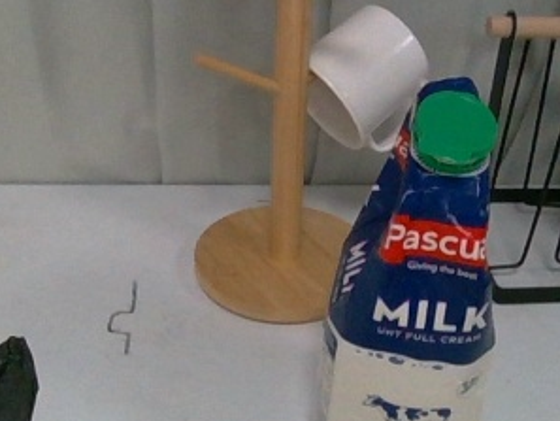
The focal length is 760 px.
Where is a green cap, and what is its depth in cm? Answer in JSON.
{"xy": [455, 129], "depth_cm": 27.5}
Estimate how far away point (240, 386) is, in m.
0.441
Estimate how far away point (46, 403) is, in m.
0.427
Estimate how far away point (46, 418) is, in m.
0.418
